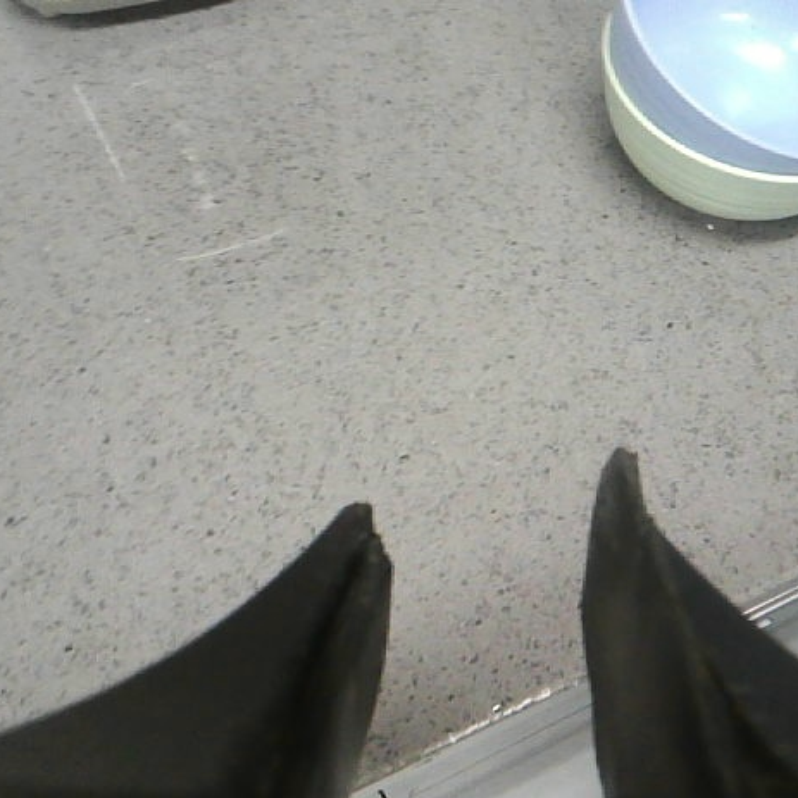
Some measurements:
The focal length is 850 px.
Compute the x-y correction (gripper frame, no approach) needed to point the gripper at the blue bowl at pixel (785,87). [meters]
right: 0.139 m and up: 0.059 m
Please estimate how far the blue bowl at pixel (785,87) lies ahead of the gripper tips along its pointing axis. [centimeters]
33.2 cm
